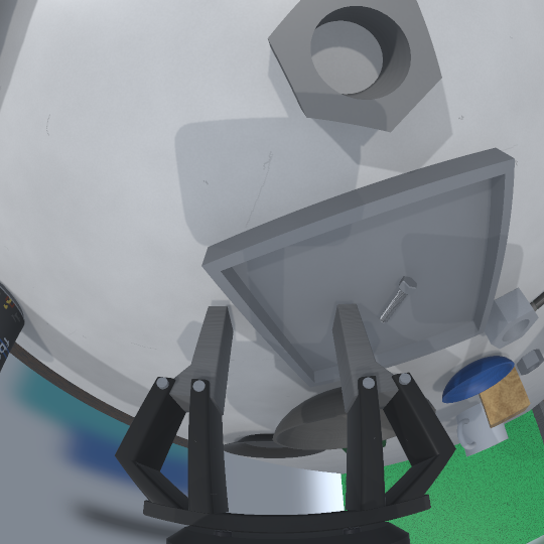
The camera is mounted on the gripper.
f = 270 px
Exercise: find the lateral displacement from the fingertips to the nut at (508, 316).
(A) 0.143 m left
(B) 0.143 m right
B
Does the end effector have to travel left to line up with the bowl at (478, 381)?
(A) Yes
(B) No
B
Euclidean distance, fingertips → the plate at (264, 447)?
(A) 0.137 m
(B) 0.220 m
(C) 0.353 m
C
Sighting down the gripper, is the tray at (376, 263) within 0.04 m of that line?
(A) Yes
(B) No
B
